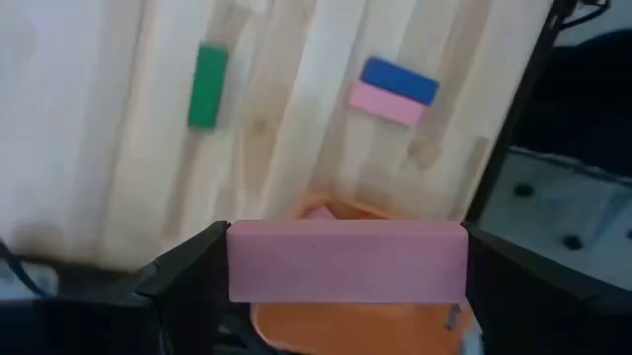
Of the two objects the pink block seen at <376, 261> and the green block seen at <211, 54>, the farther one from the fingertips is the green block.
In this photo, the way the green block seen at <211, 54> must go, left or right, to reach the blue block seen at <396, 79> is right.
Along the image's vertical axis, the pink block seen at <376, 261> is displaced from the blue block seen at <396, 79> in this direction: down.
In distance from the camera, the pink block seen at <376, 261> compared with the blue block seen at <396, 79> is closer.
